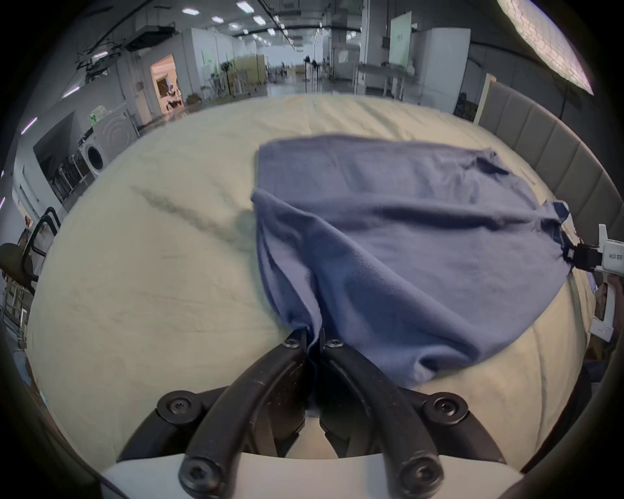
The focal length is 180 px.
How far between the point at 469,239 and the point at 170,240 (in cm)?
29.7

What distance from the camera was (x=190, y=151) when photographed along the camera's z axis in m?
0.264

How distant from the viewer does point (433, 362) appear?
0.093 metres

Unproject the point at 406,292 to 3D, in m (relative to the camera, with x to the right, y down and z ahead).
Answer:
(0.062, 0.028, 0.110)

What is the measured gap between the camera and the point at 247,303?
0.113 metres

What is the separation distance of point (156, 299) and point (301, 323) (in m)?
0.118

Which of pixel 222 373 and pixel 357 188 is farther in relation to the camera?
pixel 357 188

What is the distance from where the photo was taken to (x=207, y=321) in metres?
0.104

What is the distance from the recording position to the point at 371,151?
220 mm

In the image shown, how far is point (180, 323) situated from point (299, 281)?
0.298ft

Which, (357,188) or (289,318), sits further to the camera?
(357,188)

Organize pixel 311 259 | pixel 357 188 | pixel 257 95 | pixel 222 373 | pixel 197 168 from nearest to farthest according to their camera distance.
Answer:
pixel 222 373
pixel 311 259
pixel 357 188
pixel 197 168
pixel 257 95

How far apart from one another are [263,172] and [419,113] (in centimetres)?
66.3

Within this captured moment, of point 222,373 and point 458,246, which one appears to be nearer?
point 222,373

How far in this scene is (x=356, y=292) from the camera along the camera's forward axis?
0.118m

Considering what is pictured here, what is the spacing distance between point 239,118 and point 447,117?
0.894m

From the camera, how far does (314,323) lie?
10.4 cm

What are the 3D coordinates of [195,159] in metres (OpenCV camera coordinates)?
(-0.189, -0.149, 0.239)

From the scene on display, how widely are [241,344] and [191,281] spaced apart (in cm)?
6.4

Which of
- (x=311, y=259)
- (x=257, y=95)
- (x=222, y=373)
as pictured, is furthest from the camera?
(x=257, y=95)

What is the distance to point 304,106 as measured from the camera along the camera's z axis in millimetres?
404

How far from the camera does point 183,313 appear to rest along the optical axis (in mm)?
106

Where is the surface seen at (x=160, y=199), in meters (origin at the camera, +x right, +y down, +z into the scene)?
(-0.197, -0.066, 0.182)
